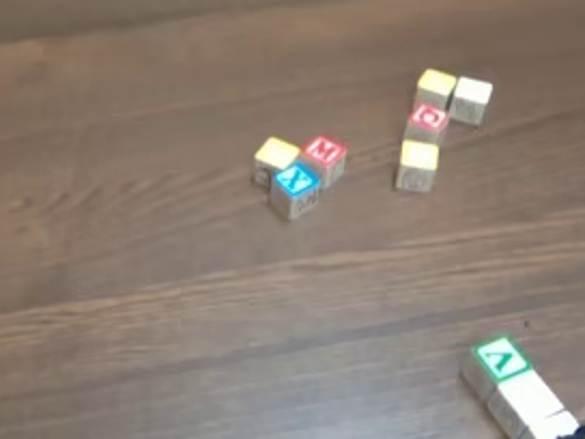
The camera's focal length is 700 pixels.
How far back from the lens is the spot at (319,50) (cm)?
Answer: roughly 76.9 centimeters
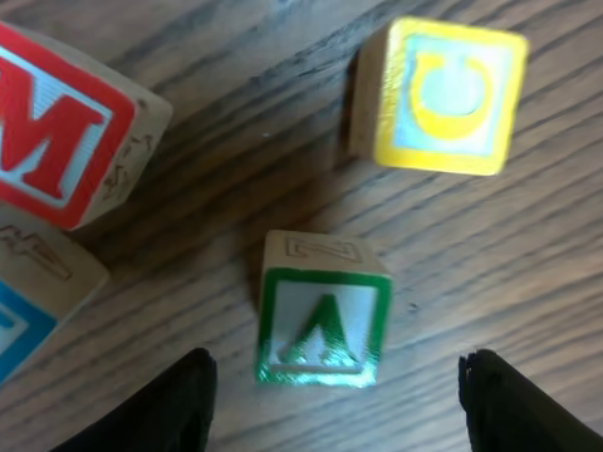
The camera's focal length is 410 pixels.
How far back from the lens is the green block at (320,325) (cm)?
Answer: roughly 9.4 centimeters
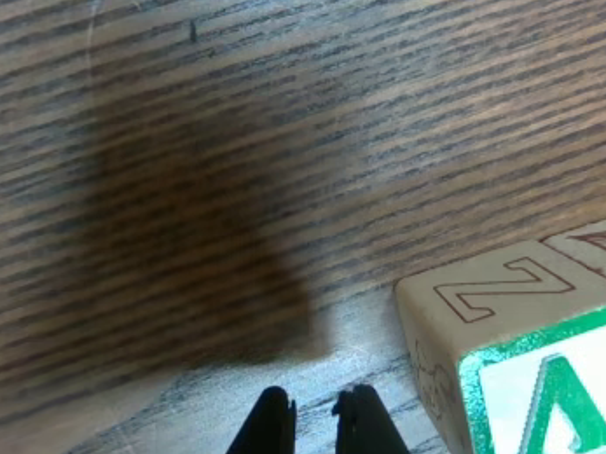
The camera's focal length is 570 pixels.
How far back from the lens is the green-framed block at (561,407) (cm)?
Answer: roughly 8.4 centimeters
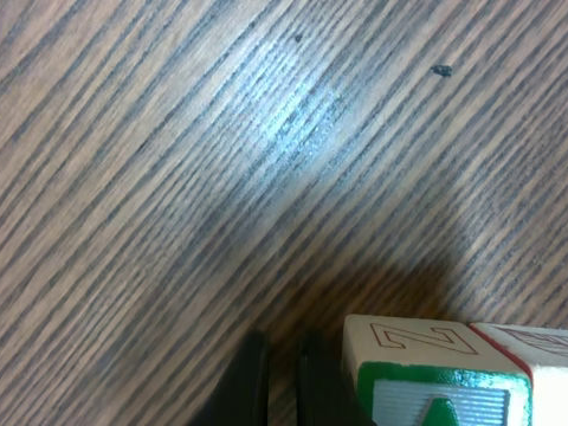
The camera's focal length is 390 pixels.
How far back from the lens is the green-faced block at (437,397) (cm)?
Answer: roughly 6.9 centimeters
